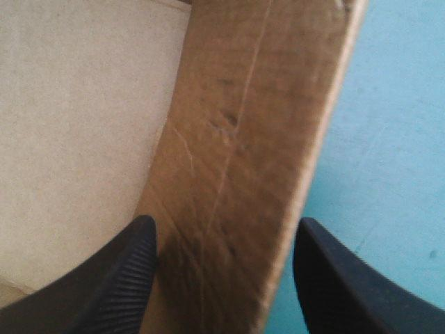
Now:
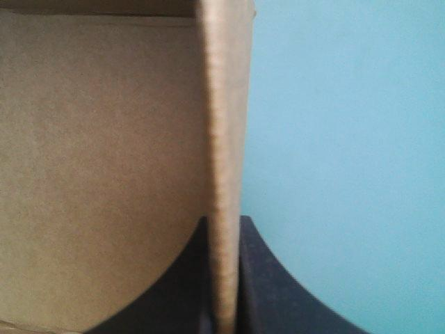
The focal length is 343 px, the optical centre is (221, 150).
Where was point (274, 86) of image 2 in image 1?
out of view
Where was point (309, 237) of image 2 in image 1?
out of view
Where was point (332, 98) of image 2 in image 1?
out of view
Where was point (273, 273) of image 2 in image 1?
on the gripper
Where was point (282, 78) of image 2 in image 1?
out of view
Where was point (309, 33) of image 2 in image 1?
out of view
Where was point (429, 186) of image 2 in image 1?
out of view
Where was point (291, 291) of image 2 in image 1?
on the gripper
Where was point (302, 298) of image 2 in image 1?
on the gripper
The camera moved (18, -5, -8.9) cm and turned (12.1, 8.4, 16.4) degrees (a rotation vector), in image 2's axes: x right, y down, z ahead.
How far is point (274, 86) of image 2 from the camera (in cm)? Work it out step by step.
Same point in image 1: out of view, so can't triangulate
Depth ≈ 29.7 cm
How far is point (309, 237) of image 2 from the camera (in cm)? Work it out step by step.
Same point in image 1: out of view, so can't triangulate
Depth ≈ 28.2 cm
